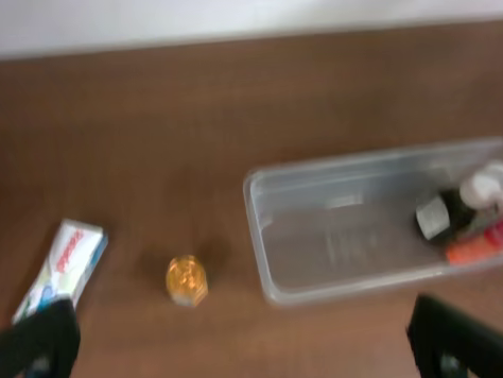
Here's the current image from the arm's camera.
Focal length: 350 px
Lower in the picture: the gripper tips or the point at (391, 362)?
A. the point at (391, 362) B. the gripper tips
A. the point at (391, 362)

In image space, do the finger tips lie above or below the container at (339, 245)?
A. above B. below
B. below

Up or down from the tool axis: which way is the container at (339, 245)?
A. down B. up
A. down

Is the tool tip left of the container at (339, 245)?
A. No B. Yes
B. Yes

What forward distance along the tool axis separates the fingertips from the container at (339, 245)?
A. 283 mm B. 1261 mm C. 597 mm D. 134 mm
A. 283 mm

